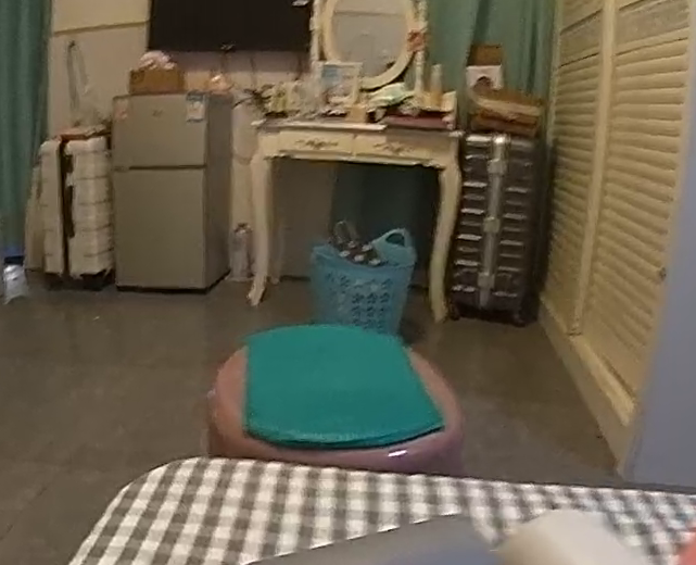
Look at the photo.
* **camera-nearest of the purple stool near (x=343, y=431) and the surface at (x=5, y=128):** purple stool near (x=343, y=431)
